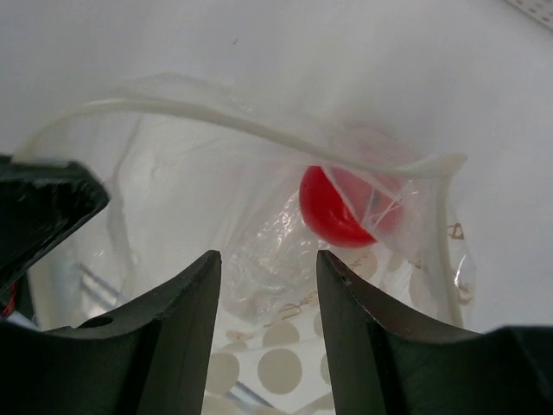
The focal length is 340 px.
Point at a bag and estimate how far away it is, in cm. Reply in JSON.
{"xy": [200, 163], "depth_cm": 31.4}
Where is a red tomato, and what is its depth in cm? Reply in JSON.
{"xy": [327, 215], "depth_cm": 25.9}
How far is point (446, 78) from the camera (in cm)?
27.0
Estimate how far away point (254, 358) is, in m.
0.332
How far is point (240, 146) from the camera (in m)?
0.306
